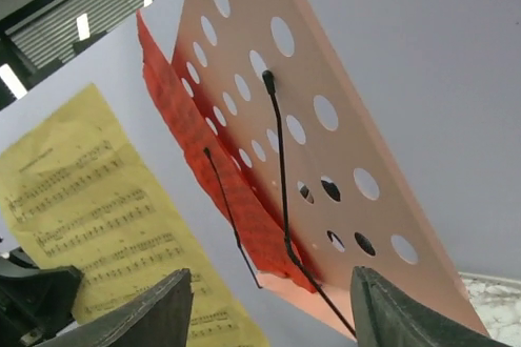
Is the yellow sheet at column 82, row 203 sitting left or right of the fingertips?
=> left
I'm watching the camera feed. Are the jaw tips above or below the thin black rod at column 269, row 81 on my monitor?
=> Below
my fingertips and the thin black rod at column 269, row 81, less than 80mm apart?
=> No
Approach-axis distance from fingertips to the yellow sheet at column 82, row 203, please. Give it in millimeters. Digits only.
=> 149
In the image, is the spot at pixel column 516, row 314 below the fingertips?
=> Yes
